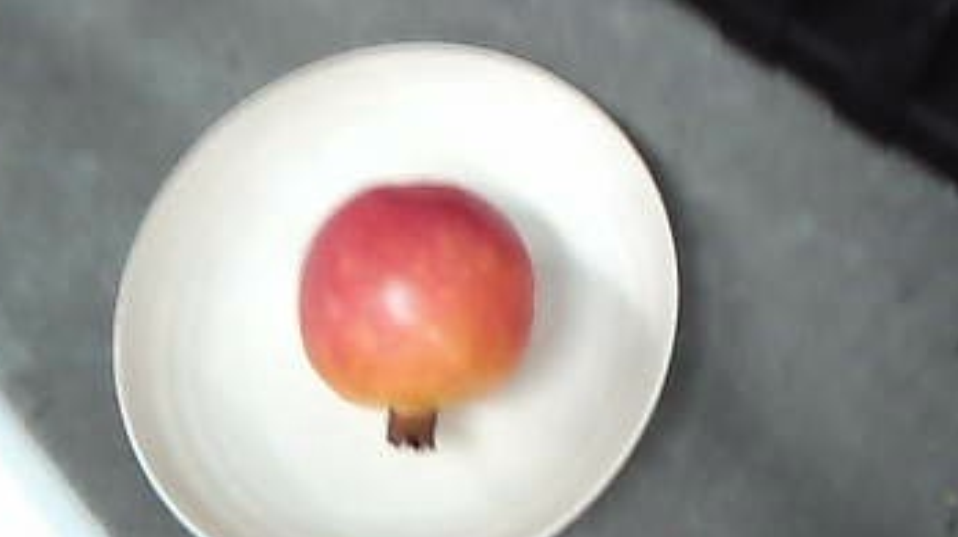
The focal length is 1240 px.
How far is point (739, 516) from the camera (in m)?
0.407
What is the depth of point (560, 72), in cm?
48.1
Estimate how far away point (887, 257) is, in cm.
42.9
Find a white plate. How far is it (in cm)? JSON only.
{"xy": [287, 480], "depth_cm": 43.3}
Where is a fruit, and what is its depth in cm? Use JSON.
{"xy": [417, 274], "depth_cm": 37.8}
